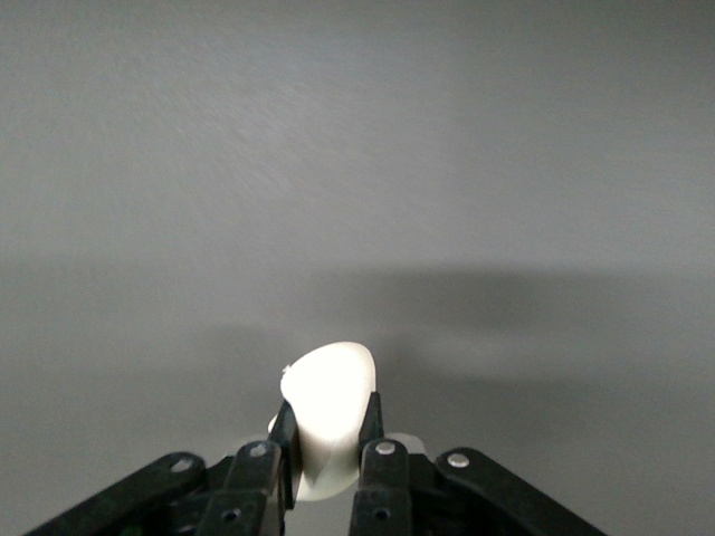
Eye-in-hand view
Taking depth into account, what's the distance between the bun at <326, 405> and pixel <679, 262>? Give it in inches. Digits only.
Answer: 7.6
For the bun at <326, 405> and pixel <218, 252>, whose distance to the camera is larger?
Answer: pixel <218, 252>
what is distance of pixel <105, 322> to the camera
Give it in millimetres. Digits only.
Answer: 233
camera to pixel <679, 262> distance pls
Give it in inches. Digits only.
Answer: 8.4
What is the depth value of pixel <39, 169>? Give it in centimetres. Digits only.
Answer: 22.3
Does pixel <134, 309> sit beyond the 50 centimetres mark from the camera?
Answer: no
